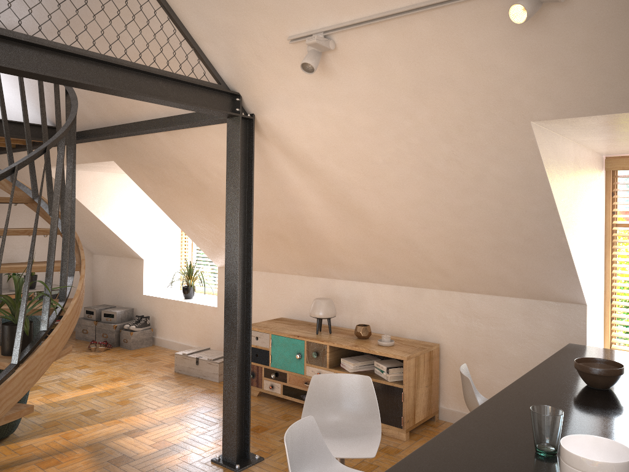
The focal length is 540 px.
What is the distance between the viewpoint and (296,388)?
4767 millimetres

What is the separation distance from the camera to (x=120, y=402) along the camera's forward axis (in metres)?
4.87

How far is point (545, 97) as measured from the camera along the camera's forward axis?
2.68 metres

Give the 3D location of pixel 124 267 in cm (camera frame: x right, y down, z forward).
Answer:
(-261, 75, 747)

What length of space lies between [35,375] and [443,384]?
3.10 m

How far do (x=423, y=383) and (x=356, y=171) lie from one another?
1.82 metres

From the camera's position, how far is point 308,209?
14.6 ft

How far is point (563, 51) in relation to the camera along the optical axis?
2449 mm

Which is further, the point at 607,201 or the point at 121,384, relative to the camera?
the point at 121,384

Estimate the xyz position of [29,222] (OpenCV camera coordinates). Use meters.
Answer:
(-3.80, 0.12, 7.27)

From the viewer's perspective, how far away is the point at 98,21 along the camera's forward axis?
3.67m

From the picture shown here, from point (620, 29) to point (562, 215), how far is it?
1355mm

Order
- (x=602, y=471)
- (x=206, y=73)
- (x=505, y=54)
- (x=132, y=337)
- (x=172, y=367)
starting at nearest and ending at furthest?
1. (x=602, y=471)
2. (x=505, y=54)
3. (x=206, y=73)
4. (x=172, y=367)
5. (x=132, y=337)

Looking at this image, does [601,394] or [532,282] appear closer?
[601,394]

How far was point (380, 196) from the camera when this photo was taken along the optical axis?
12.8ft

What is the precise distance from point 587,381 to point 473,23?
173 cm

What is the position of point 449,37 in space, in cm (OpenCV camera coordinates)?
(65, -85, 264)

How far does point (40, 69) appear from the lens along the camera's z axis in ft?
8.74

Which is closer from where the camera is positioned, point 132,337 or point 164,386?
point 164,386

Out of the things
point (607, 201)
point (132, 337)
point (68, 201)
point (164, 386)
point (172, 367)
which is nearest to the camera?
point (68, 201)

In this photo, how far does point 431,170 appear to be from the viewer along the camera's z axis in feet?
11.3

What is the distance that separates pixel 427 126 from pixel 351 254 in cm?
183

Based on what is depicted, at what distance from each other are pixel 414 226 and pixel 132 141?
2.56m
